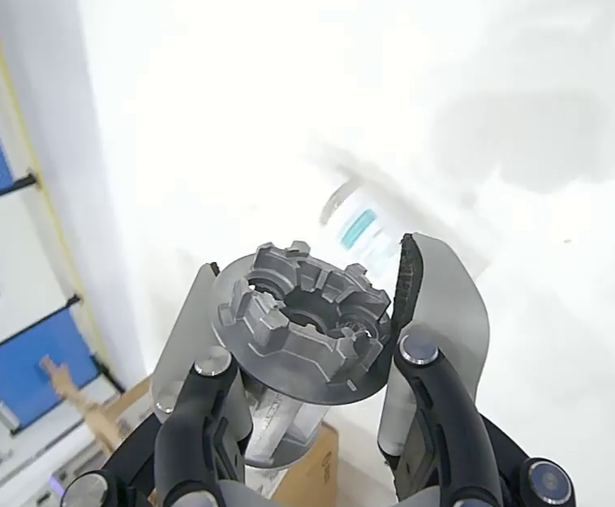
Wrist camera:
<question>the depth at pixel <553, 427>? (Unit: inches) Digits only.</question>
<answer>9.3</answer>
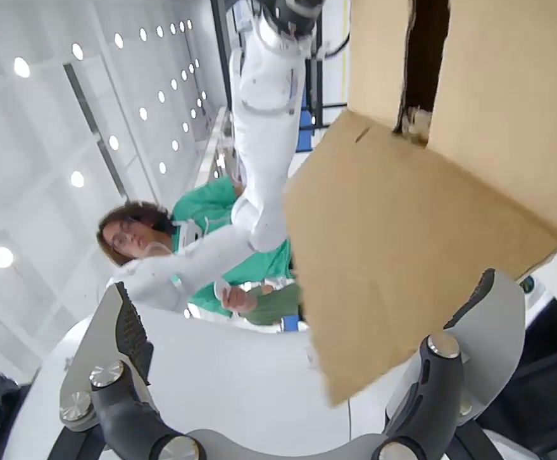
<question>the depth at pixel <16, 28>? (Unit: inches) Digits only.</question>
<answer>140.3</answer>
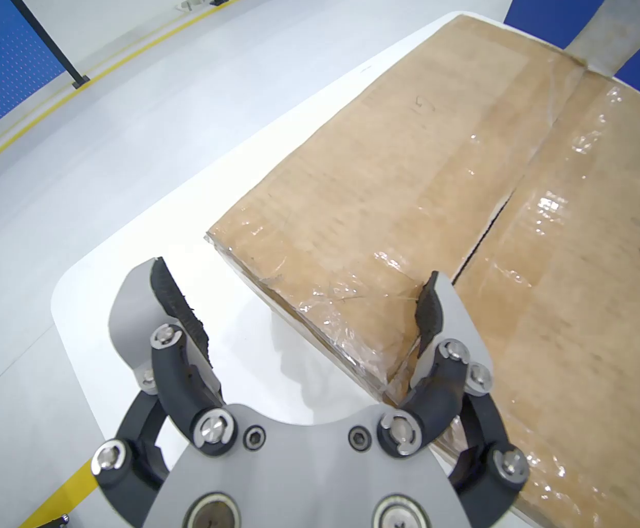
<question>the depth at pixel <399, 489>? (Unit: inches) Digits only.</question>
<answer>1.9</answer>
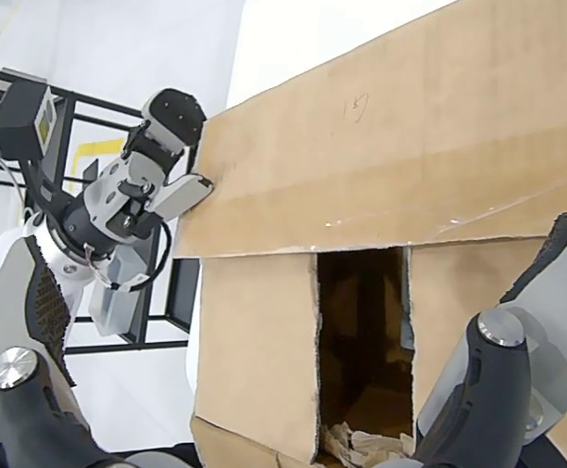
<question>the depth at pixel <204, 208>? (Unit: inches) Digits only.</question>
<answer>14.1</answer>
